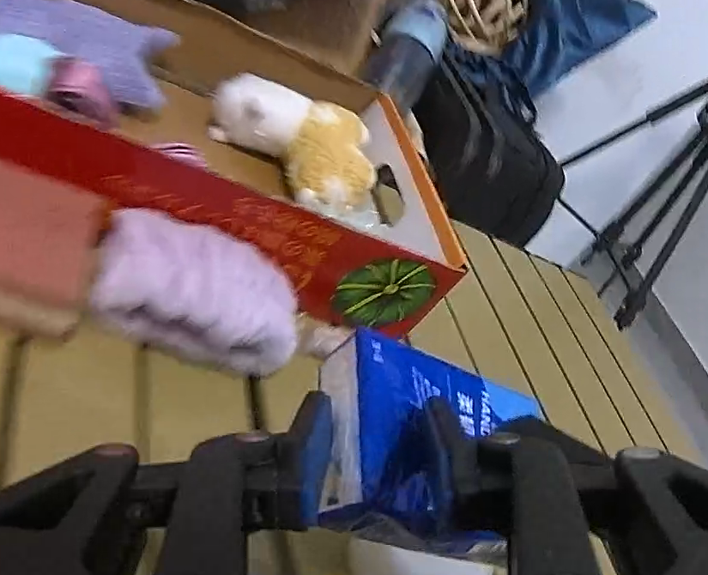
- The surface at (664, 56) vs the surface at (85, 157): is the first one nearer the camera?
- no
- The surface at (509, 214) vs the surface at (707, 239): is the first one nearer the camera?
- yes
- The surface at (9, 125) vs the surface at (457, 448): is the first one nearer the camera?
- no
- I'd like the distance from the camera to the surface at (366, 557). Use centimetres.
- ~26.8 centimetres
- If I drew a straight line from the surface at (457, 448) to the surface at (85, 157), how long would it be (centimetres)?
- ~23.2 centimetres
